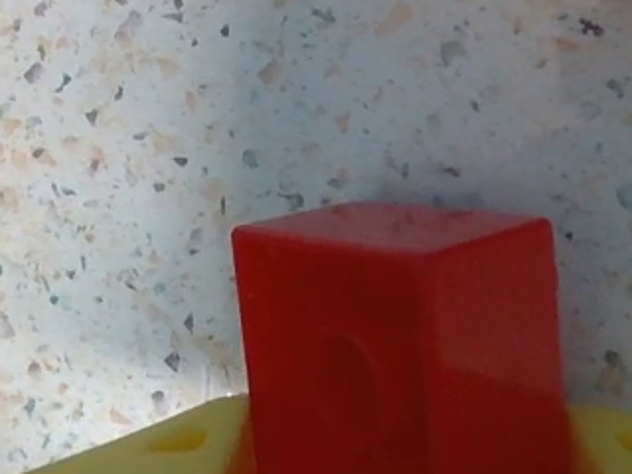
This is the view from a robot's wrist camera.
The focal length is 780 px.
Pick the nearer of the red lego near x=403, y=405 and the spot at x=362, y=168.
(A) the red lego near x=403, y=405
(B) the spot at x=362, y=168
(A)
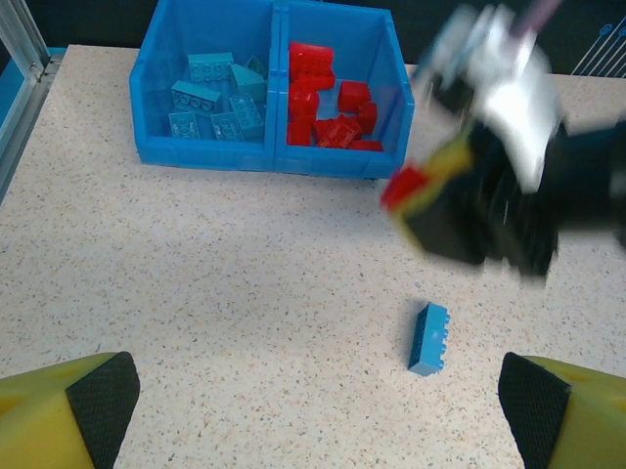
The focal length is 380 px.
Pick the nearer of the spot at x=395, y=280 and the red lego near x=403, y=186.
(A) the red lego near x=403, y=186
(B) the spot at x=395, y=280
(A)
